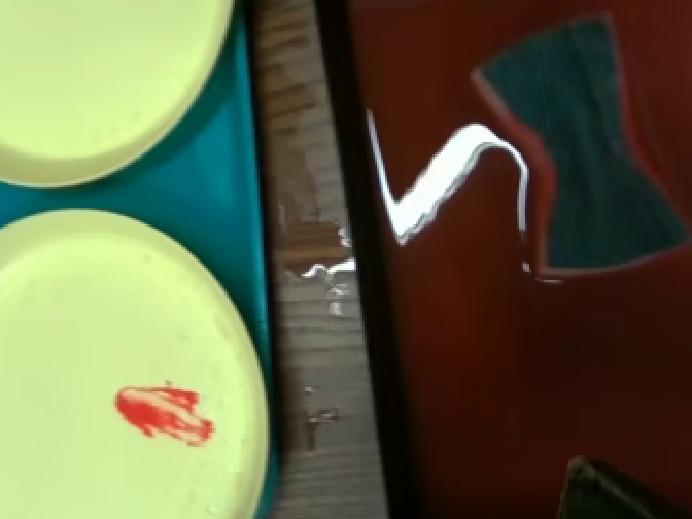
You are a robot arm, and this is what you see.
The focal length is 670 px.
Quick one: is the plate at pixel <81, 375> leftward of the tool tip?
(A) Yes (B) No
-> A
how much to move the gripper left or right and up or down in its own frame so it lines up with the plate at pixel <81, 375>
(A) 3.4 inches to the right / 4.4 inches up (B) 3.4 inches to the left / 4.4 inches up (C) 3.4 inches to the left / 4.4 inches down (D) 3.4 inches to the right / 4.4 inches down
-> C
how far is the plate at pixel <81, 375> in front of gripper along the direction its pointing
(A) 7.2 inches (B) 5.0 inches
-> A
